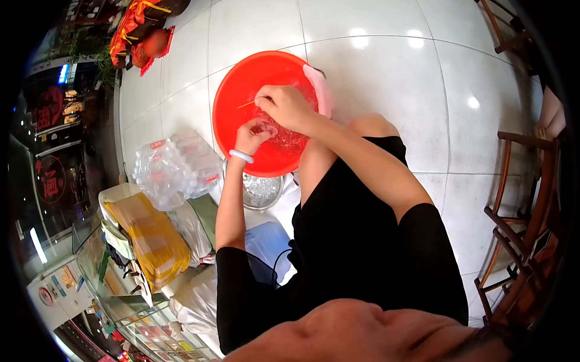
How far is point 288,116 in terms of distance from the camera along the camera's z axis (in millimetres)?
267

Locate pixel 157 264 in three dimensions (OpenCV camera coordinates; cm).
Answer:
(-56.2, 35.9, 59.1)

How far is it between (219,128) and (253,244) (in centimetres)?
49.5

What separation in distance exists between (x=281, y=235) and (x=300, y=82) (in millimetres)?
661

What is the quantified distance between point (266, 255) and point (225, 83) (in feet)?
2.148

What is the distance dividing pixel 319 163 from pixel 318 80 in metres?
0.207

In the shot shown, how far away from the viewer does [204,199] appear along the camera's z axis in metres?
1.037

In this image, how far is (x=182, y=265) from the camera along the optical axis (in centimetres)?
75.2

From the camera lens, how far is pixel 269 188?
862 millimetres

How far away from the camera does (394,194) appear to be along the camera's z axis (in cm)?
26.6

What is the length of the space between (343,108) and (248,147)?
1.470 feet

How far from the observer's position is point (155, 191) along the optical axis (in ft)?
2.075

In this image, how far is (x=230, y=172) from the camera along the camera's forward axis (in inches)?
15.87

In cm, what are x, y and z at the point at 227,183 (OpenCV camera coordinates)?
(-13.7, 0.5, 39.9)

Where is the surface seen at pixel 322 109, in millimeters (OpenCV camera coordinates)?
(79, -167, 405)

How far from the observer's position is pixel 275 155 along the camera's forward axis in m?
0.635

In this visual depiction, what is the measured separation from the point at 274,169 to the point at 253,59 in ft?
1.142

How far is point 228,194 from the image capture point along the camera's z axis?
39.7cm
